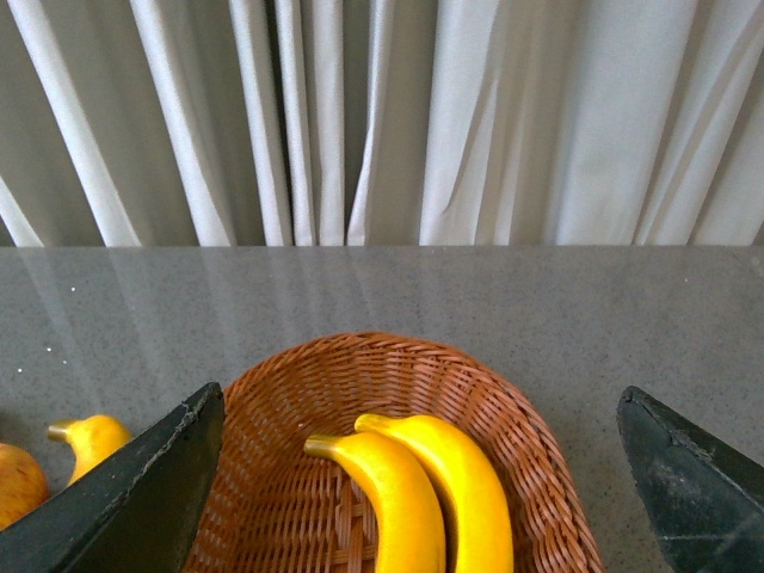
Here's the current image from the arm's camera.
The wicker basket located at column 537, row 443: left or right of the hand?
Right.
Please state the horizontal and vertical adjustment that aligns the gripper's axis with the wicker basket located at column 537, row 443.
Right by 9.0 centimeters, down by 16.4 centimeters.
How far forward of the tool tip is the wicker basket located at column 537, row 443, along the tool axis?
13.6 centimeters.
